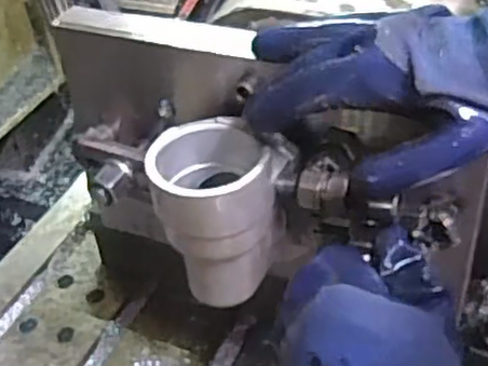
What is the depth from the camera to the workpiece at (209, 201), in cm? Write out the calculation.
Edge pixels: (216, 117), (217, 308)
True size across the view ≈ 12.1 cm
Size in pixels = sqrt((217 - 216)^2 + (308 - 117)^2) = 191 px
Focal length ≈ 720 px
Depth = focal length * true size / size in pixels = 720 * 12.1 / 191 = 45.6 cm
